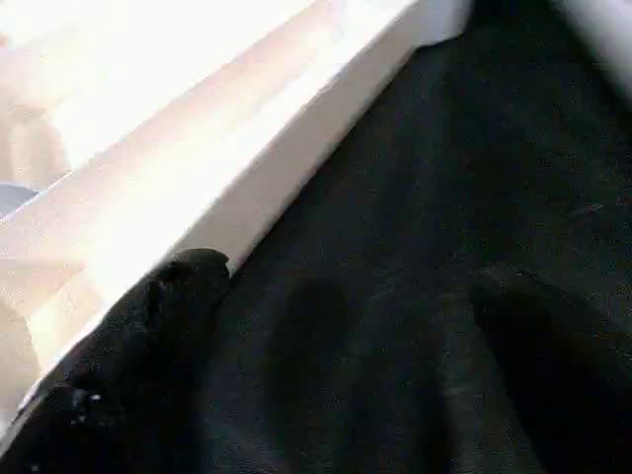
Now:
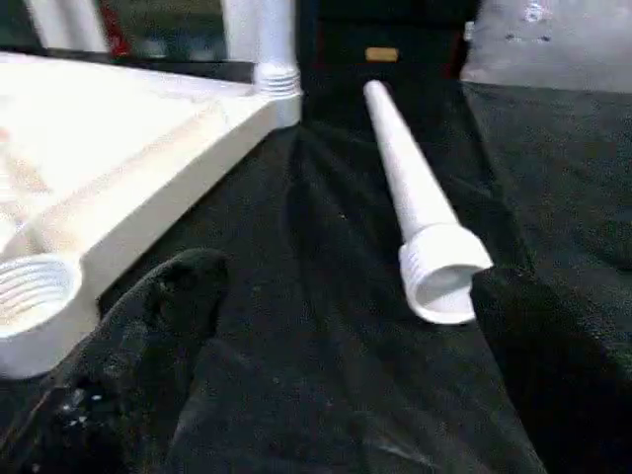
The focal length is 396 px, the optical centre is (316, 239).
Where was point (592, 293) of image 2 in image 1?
out of view
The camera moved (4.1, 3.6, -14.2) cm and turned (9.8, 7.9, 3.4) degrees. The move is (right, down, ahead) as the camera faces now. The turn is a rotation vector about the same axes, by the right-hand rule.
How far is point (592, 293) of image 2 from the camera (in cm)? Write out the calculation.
In image 1: out of view, so can't triangulate
Estimated depth ≈ 27.0 cm
